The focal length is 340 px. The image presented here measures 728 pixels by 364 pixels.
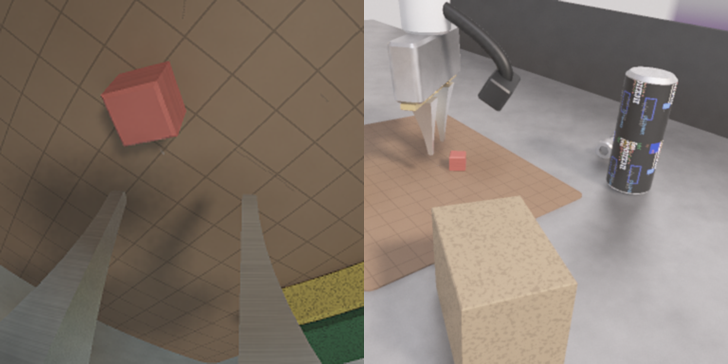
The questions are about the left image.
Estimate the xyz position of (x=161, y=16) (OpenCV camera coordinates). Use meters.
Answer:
(-0.008, -0.049, 0.093)

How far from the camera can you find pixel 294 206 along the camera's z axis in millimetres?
132

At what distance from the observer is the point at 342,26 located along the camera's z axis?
0.09 meters

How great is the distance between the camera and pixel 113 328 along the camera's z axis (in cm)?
24.4

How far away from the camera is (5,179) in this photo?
15.4cm

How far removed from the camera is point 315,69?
9.5 centimetres

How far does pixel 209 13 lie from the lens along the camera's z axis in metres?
0.09

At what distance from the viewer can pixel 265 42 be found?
93 millimetres

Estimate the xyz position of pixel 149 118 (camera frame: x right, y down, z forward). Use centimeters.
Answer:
(-1.0, -1.8, 9.6)

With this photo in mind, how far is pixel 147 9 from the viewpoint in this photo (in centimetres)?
9.3

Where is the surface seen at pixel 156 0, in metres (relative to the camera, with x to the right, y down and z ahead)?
(-0.009, -0.052, 0.090)

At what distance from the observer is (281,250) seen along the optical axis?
152 mm
